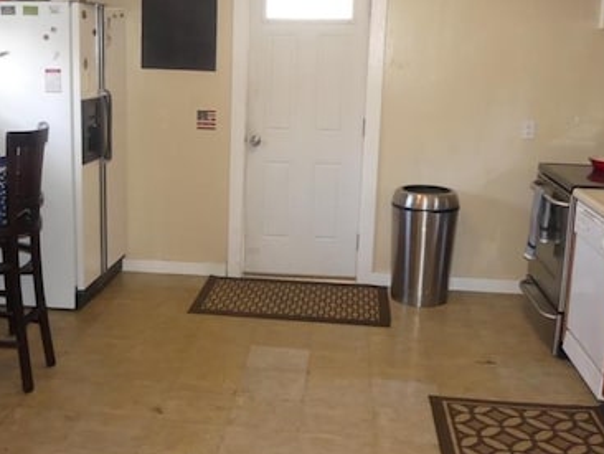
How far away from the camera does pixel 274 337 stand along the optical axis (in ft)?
14.4

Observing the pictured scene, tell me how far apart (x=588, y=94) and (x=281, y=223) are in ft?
6.79

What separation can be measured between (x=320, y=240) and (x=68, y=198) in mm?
1766

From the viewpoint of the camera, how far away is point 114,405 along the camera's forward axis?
3.45 m

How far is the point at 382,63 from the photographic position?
508cm

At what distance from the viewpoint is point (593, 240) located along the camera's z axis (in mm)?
3771

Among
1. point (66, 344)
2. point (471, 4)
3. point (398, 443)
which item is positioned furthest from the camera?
point (471, 4)

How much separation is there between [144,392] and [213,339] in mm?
761

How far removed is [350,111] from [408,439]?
8.13 ft

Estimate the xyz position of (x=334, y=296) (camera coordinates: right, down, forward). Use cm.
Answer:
(20, 44, 513)

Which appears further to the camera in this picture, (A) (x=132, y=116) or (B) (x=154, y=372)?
(A) (x=132, y=116)

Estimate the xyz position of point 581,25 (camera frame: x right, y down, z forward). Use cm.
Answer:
(168, -122, 498)

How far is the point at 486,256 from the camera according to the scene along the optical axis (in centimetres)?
533

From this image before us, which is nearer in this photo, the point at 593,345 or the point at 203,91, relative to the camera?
the point at 593,345

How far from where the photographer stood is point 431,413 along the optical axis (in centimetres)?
358

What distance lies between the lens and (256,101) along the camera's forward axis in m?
5.22

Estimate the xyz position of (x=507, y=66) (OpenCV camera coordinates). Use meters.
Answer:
(1.26, -0.99, 5.06)

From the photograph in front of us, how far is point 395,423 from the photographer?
347cm

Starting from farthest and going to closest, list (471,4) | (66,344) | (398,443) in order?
(471,4)
(66,344)
(398,443)

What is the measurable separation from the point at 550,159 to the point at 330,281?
159 centimetres

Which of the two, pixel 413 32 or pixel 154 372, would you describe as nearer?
pixel 154 372

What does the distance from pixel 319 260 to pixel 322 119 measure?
95cm

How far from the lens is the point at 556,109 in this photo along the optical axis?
16.7 ft
